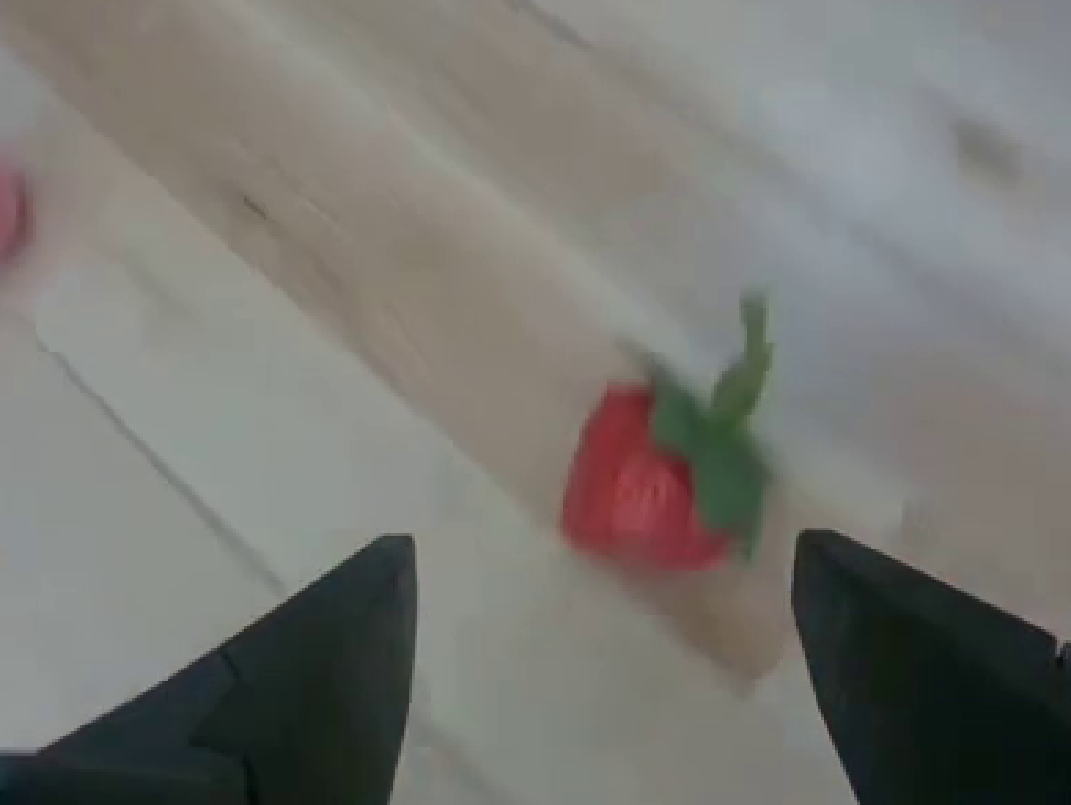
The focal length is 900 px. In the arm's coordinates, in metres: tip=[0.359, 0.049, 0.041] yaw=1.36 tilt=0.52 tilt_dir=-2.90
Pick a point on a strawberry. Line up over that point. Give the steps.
Strawberry: at (657, 473)
Spot straight below the gripper: (644, 549)
Error right in the picture ~ 0.001 m
Error up in the picture ~ 0.013 m
Picture right, in the arm's axes = (cos(yaw), sin(yaw)) = (cos(1.36), sin(1.36)) = (0.209, 0.978)
Picture up, in the arm's axes = (-sin(yaw), cos(yaw)) = (-0.978, 0.209)
Move = error right * picture right + error up * picture up = 0.001 * (0.209, 0.978) + 0.013 * (-0.978, 0.209) = (-0.013, 0.004) m
Target = tip + move = (0.359, 0.049) + (-0.013, 0.004) = (0.346, 0.053) m
Length of the move = sqrt((-0.013)**2 + 0.004**2) = 0.014 m
Lined up before the move (within 0.02 m)? 0.014 < 0.02, so yes
